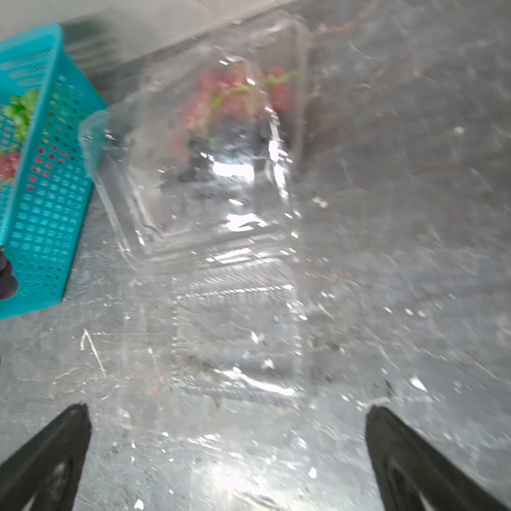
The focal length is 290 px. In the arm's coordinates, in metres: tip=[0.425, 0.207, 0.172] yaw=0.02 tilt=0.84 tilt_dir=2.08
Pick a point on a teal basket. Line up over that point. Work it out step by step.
Teal basket: pixel (27, 215)
Spot straight below the gripper: (325, 370)
Offset right in the picture ~ -0.304 m
Offset up in the picture ~ 0.148 m
Picture right, in the arm's axes = (cos(yaw), sin(yaw)) = (cos(0.02), sin(0.02)) = (1.000, 0.020)
Picture up, in the arm's axes = (-sin(yaw), cos(yaw)) = (-0.020, 1.000)
Move = offset right * picture right + offset up * picture up = -0.304 * (1.000, 0.020) + 0.148 * (-0.020, 1.000) = (-0.307, 0.142) m
Target = tip + move = (0.425, 0.207) + (-0.307, 0.142) = (0.118, 0.349) m
Distance to move = sqrt((-0.307)**2 + 0.142**2) = 0.338 m
Lined up before moving (within 0.02 m)? 0.338 >= 0.02, so no
